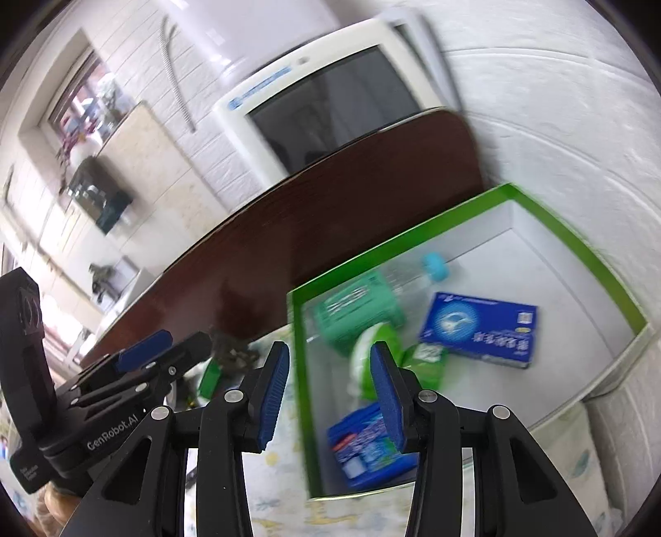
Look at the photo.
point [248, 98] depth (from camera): 19.2 cm
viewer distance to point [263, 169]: 23.0 cm
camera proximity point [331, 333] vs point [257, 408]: point [257, 408]
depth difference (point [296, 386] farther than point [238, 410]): 12.3 cm
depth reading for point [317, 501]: 12.3 cm
